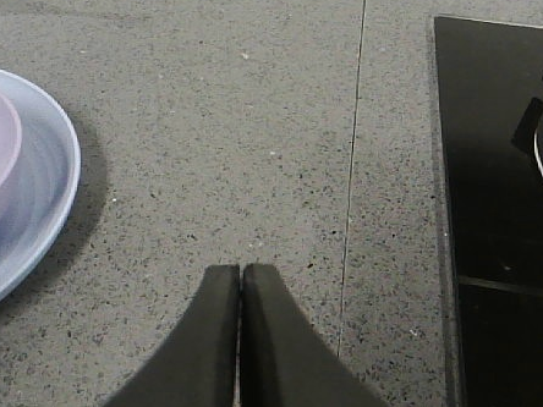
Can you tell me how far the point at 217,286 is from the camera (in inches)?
4.18

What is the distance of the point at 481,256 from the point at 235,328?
0.30 metres

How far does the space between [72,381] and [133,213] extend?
0.355 ft

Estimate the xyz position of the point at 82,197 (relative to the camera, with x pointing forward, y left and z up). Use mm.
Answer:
(378, 120, 4)

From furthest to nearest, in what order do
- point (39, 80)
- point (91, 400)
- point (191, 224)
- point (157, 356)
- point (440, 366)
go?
point (39, 80) > point (191, 224) > point (440, 366) > point (91, 400) > point (157, 356)

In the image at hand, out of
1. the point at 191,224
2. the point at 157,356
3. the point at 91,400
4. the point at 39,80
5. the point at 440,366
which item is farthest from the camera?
the point at 39,80

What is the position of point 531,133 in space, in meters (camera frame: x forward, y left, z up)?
(0.442, -0.186, 0.051)

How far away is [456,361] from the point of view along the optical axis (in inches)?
12.72

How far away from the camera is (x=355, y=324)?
1.088ft

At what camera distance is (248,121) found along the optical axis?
0.43m

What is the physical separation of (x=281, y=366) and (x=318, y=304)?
0.850 feet

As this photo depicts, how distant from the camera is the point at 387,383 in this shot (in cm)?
31.2

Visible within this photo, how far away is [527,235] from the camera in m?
0.38

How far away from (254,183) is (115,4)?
25.1 cm

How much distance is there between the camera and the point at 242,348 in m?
0.10

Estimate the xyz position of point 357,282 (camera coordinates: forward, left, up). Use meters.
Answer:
(0.349, -0.049, -0.045)

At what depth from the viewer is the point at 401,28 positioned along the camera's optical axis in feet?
1.73

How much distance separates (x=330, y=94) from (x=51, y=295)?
0.817 ft

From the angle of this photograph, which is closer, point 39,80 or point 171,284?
point 171,284

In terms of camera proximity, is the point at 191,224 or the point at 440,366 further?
the point at 191,224

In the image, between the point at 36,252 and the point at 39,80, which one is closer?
the point at 36,252

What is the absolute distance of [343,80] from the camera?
473 mm

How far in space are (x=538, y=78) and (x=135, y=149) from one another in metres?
0.32
